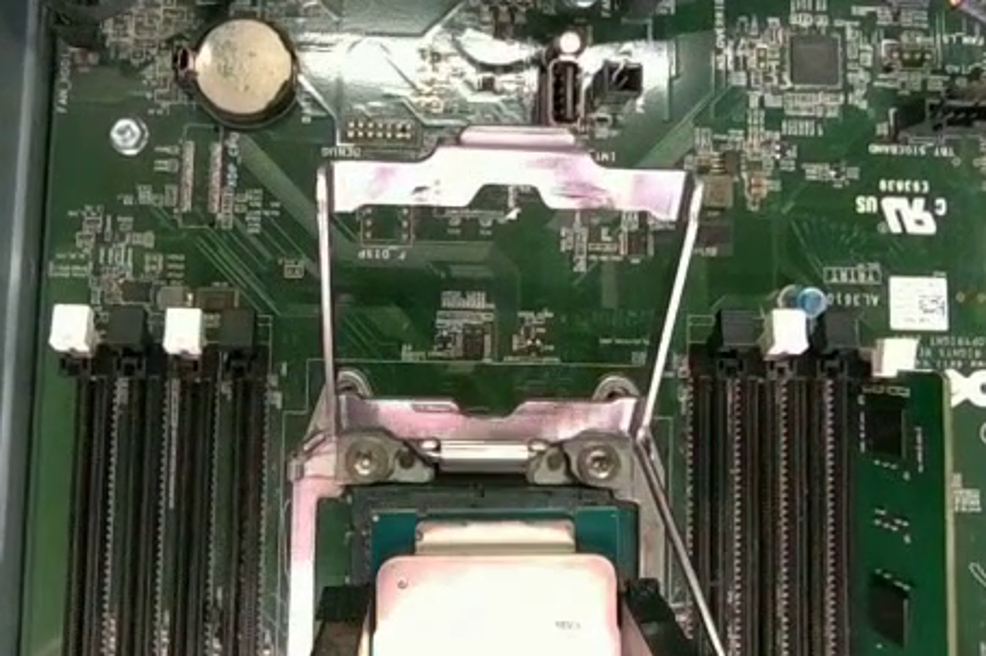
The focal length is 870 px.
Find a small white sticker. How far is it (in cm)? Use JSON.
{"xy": [915, 298], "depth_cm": 18.5}
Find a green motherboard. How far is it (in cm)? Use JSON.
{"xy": [906, 515], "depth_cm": 15.8}
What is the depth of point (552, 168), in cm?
13.3
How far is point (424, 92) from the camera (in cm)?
18.3
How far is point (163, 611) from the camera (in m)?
0.169
